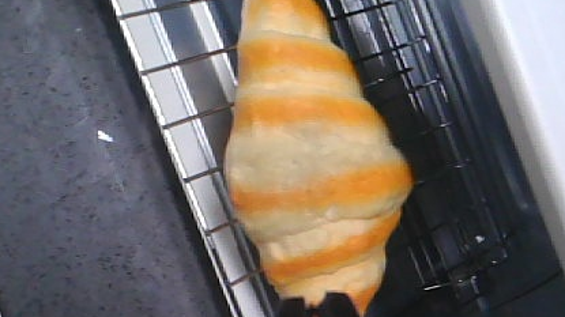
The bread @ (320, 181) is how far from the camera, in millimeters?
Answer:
250 mm.
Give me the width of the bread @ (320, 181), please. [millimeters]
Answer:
66 mm.
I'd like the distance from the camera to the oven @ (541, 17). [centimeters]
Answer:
21.3 cm.
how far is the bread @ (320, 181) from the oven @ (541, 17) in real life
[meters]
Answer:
0.095 m.
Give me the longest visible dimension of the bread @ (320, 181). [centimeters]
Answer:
12.5 cm.
